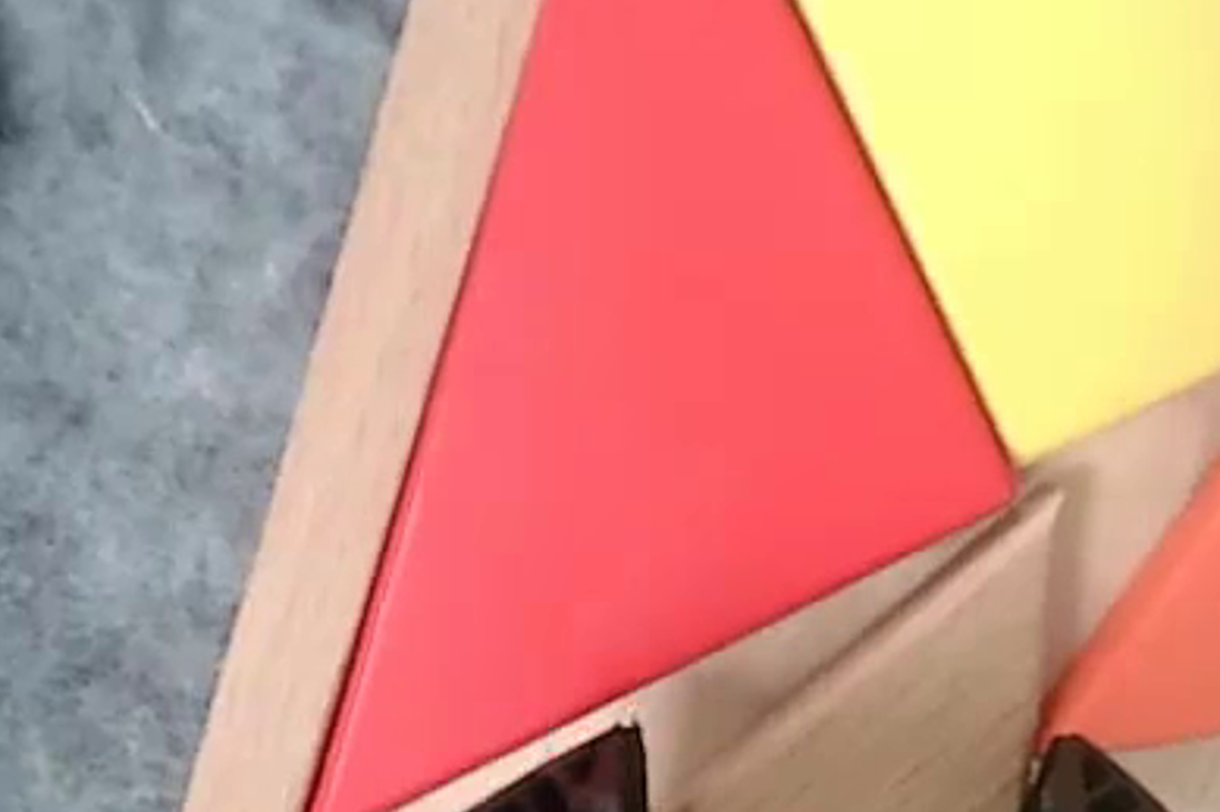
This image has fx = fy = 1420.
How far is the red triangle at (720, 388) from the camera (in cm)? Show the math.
Real size ≈ 4.8 cm
Endpoints: (456, 310), (1010, 474)
Apparent size = √((1010 − 456)² + (474 − 310)²) = 578 px
Depth = focal length × real size / apparent size = 1420 × 4.8 / 578 = 11.8 cm
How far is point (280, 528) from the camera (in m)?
0.12
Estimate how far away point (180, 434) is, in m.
0.13
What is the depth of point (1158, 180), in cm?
11.6
